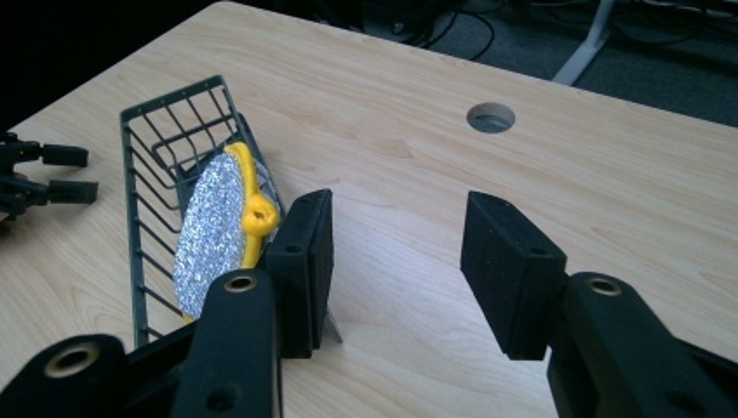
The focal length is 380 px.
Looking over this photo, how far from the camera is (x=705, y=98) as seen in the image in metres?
1.268

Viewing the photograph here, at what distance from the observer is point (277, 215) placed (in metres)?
0.178

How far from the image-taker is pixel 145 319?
204 millimetres

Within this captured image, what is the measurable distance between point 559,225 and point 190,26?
0.628 metres

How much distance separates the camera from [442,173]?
36.4cm

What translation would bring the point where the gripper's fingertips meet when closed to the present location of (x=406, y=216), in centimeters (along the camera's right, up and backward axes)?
(2.5, -0.1, -22.7)

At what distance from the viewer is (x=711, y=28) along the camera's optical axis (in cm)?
147.7

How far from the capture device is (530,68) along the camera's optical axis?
4.787 feet

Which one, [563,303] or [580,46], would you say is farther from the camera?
[580,46]

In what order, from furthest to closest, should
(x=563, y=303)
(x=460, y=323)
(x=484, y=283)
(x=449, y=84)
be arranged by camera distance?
(x=449, y=84) > (x=460, y=323) > (x=484, y=283) > (x=563, y=303)

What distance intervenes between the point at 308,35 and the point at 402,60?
0.524ft

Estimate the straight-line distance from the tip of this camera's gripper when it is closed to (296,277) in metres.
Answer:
0.045

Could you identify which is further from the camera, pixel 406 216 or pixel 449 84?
pixel 449 84

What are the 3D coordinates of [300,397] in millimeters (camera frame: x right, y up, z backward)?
(-47, -132, -262)

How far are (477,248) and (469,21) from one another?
6.164 feet

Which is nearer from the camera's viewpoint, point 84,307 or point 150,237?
point 84,307

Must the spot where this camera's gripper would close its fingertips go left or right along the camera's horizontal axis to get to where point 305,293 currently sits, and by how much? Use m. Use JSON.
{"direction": "left", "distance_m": 0.021}

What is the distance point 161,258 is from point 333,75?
0.968 feet

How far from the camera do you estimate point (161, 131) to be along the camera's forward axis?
0.461m

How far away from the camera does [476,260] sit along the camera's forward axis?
0.318ft

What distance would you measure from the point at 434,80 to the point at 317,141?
16.0 centimetres

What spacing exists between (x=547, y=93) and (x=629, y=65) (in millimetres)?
1338

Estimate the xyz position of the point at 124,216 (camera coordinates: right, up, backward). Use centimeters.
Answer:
(-25.0, -0.8, -38.5)

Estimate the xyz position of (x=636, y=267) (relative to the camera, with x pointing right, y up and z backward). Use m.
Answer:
(0.203, -0.045, -0.285)

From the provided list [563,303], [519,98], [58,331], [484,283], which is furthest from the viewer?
[519,98]

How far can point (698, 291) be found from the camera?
0.882 ft

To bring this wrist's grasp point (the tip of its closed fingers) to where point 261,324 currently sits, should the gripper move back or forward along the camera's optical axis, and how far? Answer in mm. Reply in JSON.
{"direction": "back", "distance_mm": 53}
